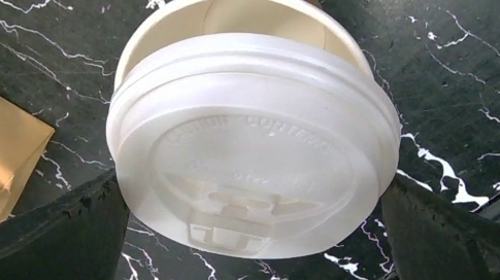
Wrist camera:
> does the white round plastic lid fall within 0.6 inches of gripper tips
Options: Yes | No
No
